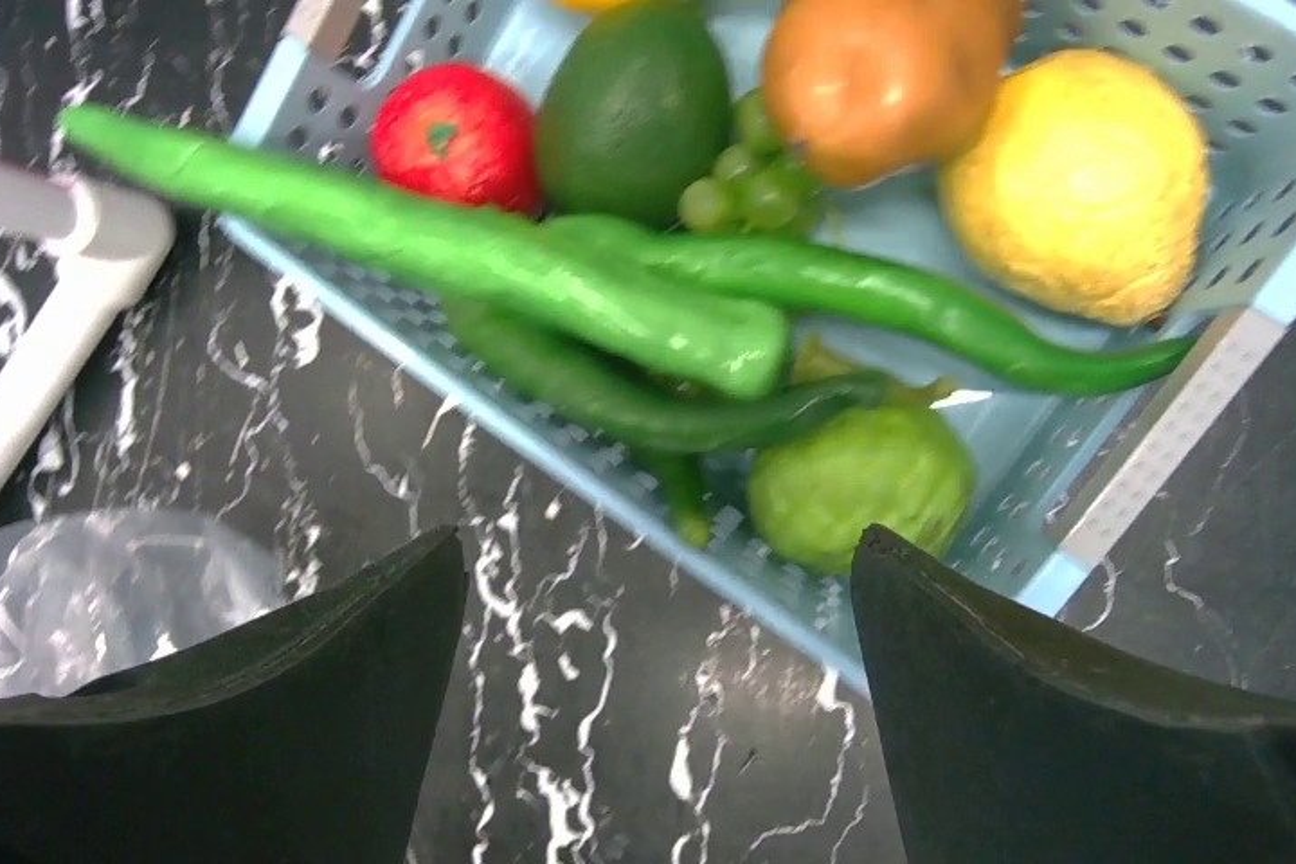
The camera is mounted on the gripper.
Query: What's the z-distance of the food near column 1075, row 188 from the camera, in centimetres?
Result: 21.9 cm
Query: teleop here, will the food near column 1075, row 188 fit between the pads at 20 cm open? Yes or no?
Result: Yes
